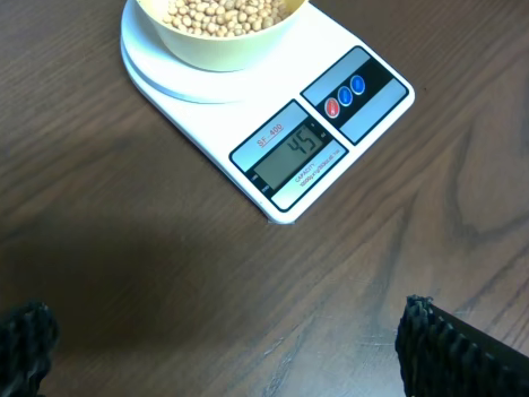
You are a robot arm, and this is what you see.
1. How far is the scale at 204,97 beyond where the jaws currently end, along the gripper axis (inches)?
About 7.3 inches along the axis.
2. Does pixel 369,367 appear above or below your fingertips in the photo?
In the photo, pixel 369,367 is below the fingertips.
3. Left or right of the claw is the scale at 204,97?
That's left.
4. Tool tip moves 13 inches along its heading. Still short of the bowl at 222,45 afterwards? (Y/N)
N.
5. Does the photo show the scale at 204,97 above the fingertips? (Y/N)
Y.
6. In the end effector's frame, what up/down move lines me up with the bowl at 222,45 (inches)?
The gripper should go 2.2 inches up.
